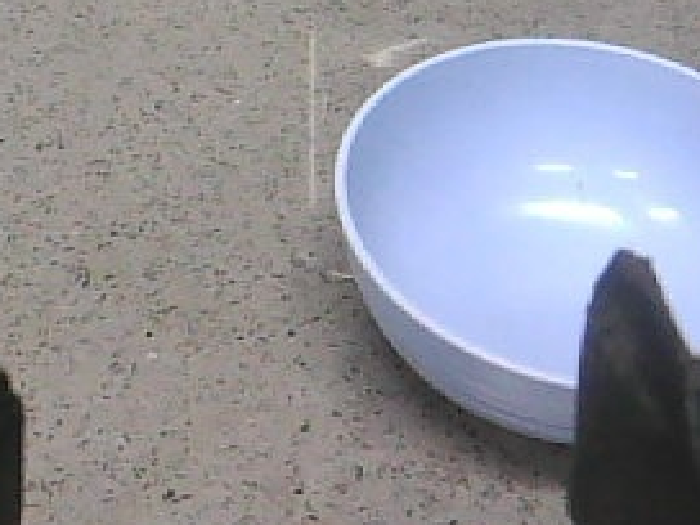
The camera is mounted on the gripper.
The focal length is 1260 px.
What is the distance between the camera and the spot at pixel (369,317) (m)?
0.377 m
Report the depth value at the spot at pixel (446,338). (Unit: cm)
29.8 cm
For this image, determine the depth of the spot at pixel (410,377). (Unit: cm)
36.2 cm
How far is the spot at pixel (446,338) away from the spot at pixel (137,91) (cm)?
19.1 cm
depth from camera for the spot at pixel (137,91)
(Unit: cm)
44.2 cm
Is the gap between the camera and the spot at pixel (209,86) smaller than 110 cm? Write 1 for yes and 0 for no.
1
